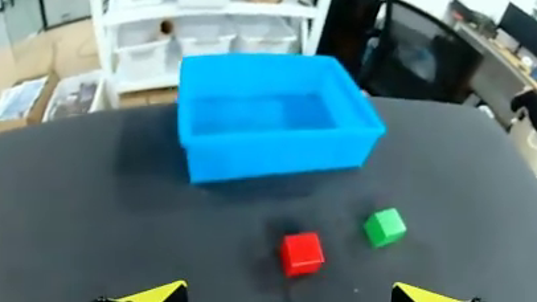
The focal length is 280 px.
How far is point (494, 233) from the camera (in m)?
0.350
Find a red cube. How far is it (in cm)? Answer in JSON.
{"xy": [302, 256], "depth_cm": 24.3}
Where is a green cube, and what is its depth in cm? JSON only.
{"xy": [385, 227], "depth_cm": 28.2}
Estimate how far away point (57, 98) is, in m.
1.068
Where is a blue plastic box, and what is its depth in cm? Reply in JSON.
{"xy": [258, 114], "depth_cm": 38.4}
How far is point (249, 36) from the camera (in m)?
1.325
